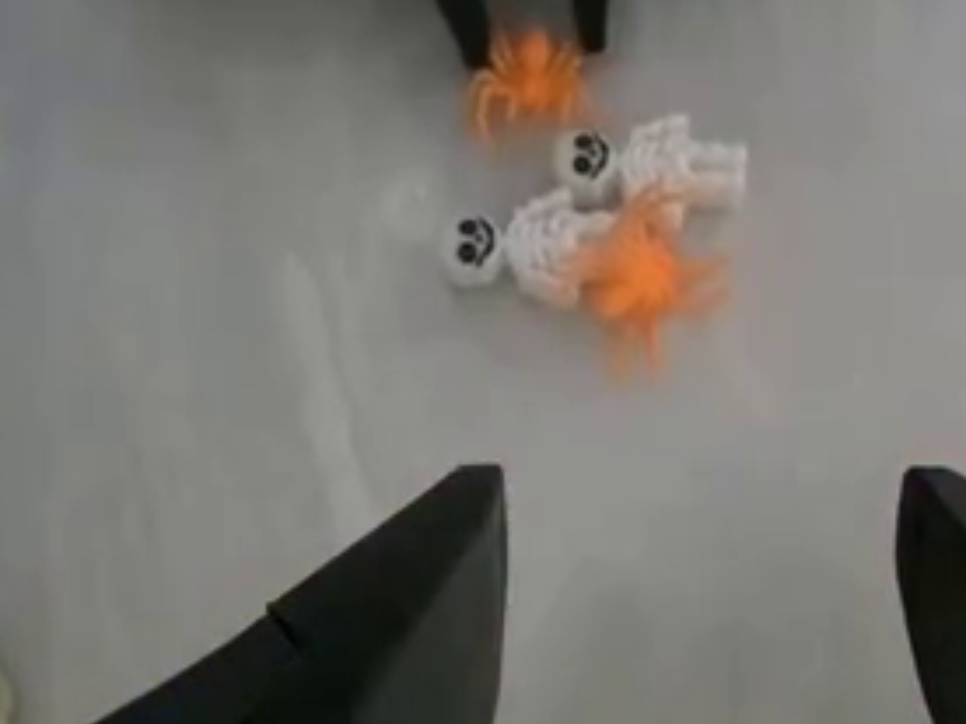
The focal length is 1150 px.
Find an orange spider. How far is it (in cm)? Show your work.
Position in the image: (533, 78)
Opposite edges: (469, 93), (579, 72)
Span in the image = √((579 - 469)² + (93 - 72)²) = 112 px
True span ≈ 2.1 cm
Depth = focal length · true span / span in the image = 1150 · 2.1 / 112 = 21.6 cm
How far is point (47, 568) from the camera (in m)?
0.190
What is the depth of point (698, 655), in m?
0.187
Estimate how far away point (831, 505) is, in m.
0.194
